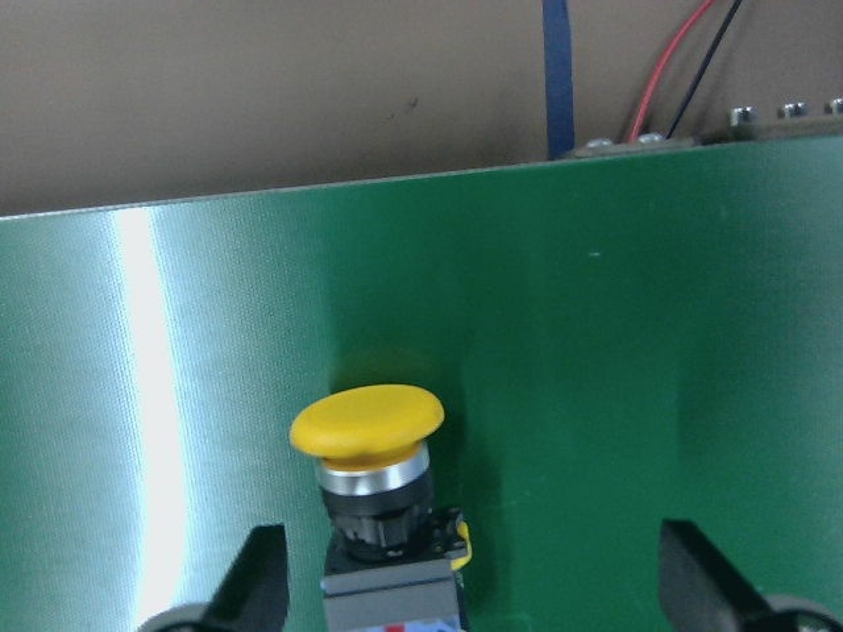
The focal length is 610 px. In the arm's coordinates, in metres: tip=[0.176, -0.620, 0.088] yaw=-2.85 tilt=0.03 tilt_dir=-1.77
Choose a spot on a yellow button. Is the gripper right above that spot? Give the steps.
Yellow button: at (366, 427)
Going straight down, the gripper lands at: (469, 536)
Gap right in the image: about -0.025 m
Gap up in the image: about 0.032 m
Image right, in the arm's axes = (cos(yaw), sin(yaw)) = (cos(-2.85), sin(-2.85)) = (-0.958, -0.287)
Image up, in the arm's axes = (-sin(yaw), cos(yaw)) = (0.287, -0.958)
Move = gap right * image right + gap up * image up = -0.025 * (-0.958, -0.287) + 0.032 * (0.287, -0.958) = (0.033, -0.023) m
Goal = tip + move = (0.176, -0.620) + (0.033, -0.023) = (0.209, -0.643) m
Distance to move = sqrt(0.033^2 + (-0.023)^2) = 0.040 m
Lined up (within 0.02 m)? 0.040 >= 0.02, so no
